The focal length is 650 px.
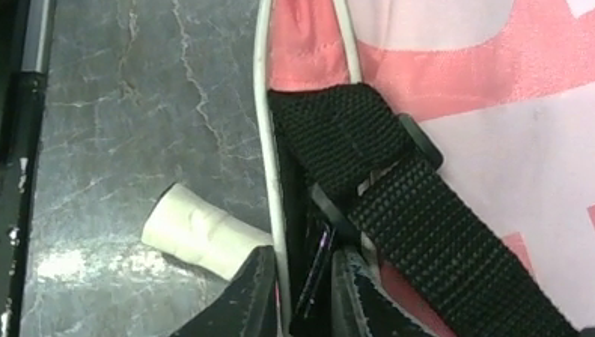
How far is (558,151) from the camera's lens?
150mm

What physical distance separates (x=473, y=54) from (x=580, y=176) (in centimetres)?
3.8

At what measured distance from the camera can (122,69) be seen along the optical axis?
335mm

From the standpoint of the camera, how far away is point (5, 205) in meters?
0.312

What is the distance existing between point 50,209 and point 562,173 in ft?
0.796

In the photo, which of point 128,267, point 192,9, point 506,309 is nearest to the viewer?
point 506,309

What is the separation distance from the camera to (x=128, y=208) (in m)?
0.310

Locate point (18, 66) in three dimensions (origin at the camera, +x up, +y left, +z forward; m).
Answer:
(0.052, 0.141, 0.335)

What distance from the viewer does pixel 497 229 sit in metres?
0.141

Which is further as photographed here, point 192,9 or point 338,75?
point 192,9

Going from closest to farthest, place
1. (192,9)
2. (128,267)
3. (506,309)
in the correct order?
(506,309)
(128,267)
(192,9)

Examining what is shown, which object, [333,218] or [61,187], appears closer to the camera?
[333,218]

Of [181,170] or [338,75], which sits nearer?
[338,75]

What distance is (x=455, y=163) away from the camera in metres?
0.141

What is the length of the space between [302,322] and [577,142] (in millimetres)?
78

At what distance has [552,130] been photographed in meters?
0.151

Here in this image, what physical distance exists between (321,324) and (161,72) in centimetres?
23.0

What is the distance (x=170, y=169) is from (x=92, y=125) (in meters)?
0.047

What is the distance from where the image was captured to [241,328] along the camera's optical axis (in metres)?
0.095

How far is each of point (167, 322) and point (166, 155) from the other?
0.080m

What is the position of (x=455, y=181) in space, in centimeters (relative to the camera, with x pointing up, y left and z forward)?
(-0.3, -3.4, 14.0)

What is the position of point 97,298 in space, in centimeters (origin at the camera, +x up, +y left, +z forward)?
(-5.9, 9.1, 29.6)

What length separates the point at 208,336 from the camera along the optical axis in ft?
0.300
